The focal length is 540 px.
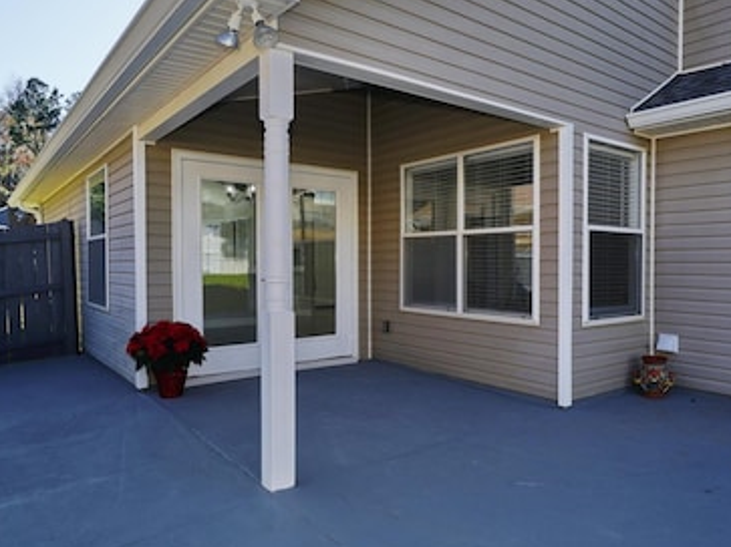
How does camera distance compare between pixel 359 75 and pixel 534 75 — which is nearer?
pixel 359 75

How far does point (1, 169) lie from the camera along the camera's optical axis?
27.3 m

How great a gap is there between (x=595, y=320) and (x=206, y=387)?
357 centimetres

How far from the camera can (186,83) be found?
155 inches

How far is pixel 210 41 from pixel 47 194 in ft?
26.8

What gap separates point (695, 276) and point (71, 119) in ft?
19.5

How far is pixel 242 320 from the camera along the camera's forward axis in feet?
18.3

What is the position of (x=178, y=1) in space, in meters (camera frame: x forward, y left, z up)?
(2.84, 0.92, 1.38)

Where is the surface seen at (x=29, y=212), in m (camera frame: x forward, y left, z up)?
(14.41, 8.09, 1.52)

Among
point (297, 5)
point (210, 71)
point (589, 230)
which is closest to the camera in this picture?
point (297, 5)

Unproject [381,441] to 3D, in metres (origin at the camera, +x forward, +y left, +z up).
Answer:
(3.64, -0.13, -1.11)

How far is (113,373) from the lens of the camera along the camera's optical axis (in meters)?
6.05

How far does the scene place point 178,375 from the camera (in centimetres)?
487

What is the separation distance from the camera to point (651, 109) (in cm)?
455

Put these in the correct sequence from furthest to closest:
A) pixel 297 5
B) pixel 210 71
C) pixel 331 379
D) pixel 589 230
pixel 331 379 > pixel 589 230 > pixel 210 71 > pixel 297 5

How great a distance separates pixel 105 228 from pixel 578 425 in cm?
527

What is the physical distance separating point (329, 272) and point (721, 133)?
4.11m

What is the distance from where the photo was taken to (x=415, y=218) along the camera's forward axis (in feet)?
19.0

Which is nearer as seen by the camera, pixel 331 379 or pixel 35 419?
pixel 35 419

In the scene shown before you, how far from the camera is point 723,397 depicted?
4432 mm

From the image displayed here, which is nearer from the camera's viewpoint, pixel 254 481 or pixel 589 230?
pixel 254 481

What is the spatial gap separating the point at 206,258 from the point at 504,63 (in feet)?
10.8

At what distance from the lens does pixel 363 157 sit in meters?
6.30
